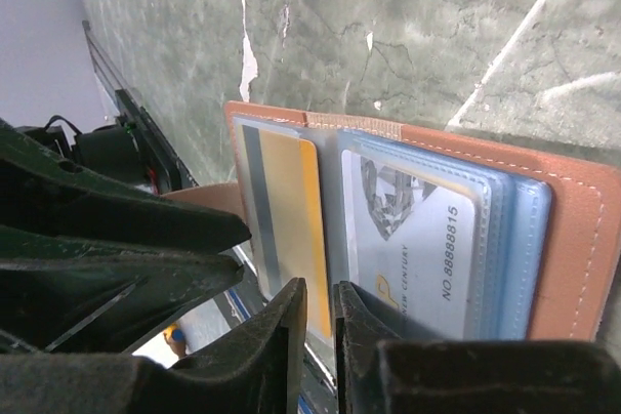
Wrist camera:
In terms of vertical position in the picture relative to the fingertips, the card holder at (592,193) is further up.
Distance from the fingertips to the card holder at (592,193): 3.7 inches.
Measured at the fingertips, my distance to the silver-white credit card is 2.0 inches.
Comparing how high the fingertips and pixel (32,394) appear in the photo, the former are higher.
